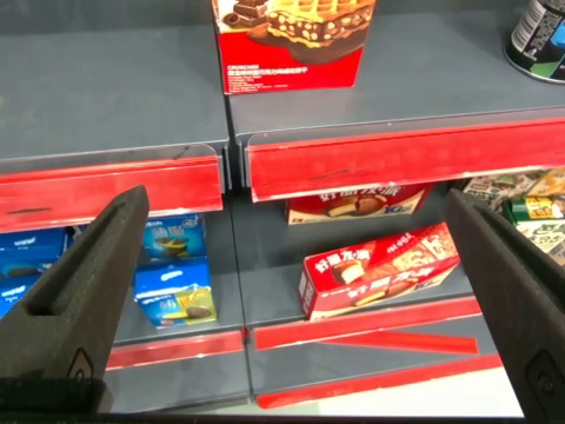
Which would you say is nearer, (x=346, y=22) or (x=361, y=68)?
(x=346, y=22)

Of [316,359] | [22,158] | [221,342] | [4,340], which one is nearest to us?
[4,340]

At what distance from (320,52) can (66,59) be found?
0.645 feet

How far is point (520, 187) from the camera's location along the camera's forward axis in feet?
2.091

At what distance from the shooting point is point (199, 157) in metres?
0.250

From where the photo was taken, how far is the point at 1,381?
59 millimetres

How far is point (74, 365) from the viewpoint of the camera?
0.242ft

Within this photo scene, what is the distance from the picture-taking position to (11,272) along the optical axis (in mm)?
540

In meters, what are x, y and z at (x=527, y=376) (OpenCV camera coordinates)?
(0.054, 0.036, 0.085)

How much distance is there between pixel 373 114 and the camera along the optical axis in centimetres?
26.4

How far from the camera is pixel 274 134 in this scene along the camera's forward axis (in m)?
0.252

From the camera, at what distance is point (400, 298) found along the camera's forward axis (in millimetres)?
609

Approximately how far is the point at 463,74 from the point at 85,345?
0.308m

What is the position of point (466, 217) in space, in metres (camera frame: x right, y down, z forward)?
(0.054, 0.002, 0.113)

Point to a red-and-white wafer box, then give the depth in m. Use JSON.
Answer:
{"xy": [291, 41], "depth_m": 0.242}

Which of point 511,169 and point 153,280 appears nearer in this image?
point 511,169

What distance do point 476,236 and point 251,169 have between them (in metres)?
0.167

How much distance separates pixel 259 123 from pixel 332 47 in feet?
0.222
